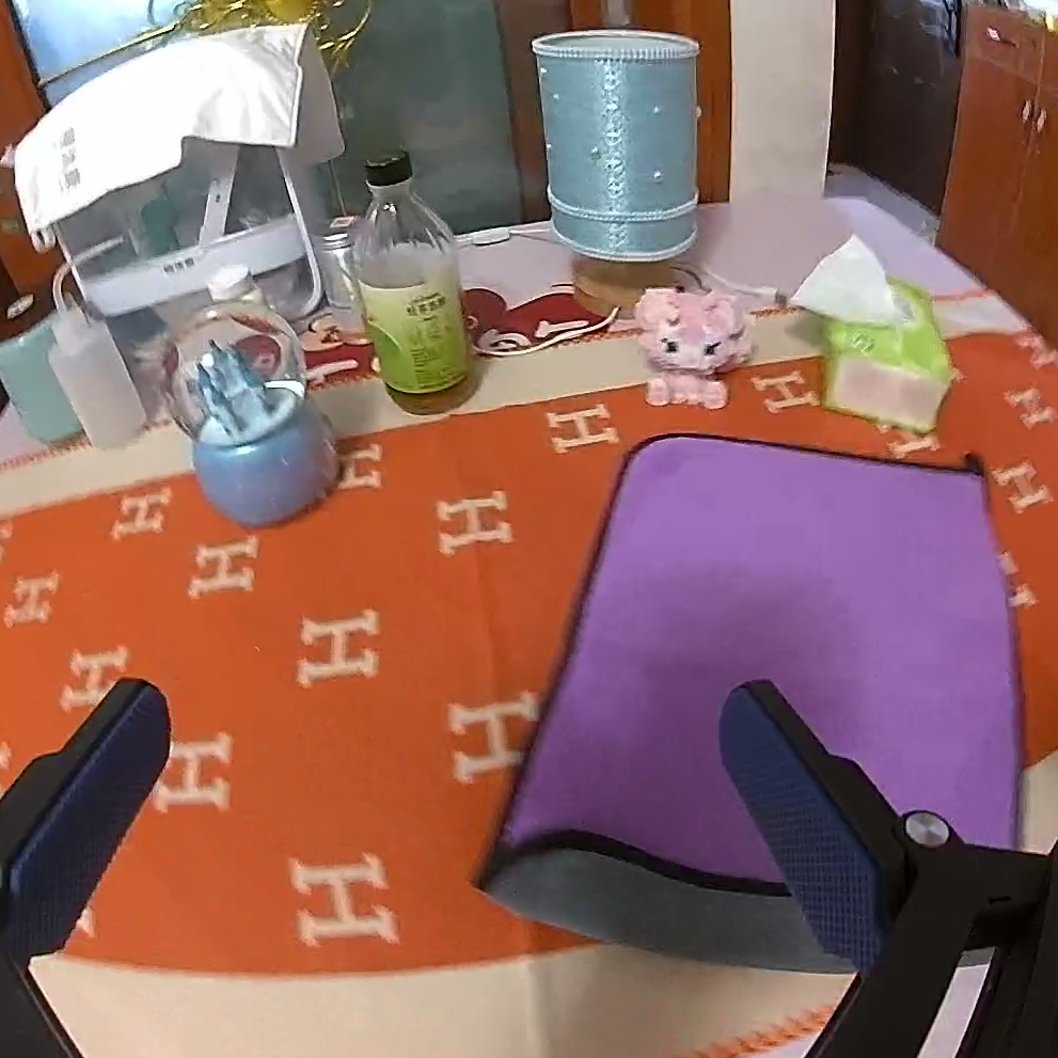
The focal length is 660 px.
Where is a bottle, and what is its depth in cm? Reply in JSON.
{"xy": [415, 289], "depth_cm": 42.4}
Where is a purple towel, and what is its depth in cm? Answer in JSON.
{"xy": [805, 620], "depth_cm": 33.1}
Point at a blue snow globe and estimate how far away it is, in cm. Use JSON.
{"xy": [255, 428], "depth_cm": 41.2}
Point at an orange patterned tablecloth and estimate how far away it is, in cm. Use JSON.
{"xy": [250, 631], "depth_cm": 39.6}
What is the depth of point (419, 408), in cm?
50.3
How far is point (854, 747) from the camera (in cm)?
27.5
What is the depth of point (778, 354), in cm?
49.6
